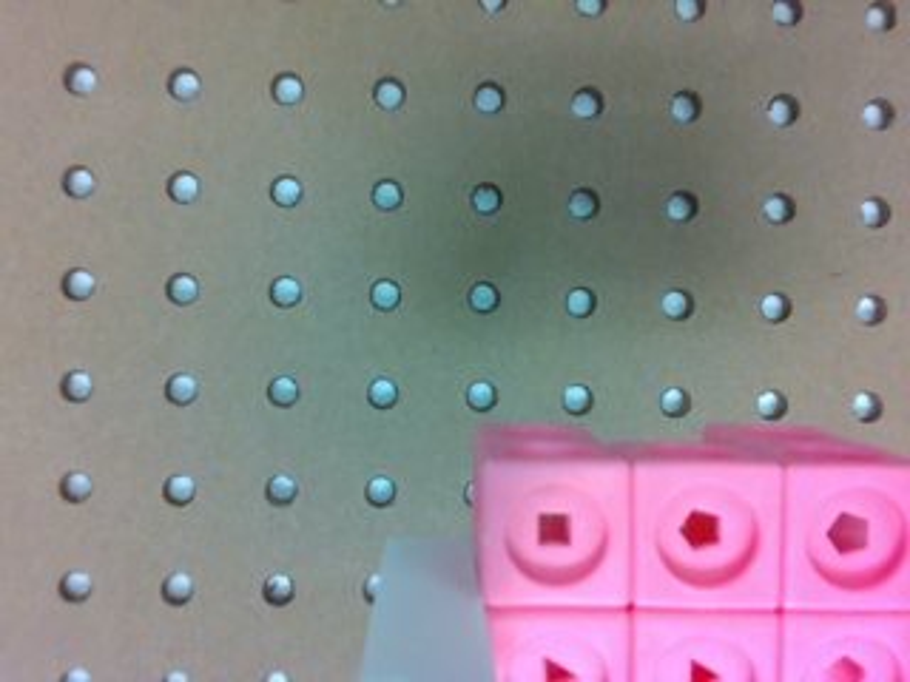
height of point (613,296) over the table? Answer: 0 millimetres.
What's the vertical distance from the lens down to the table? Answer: 223 millimetres.
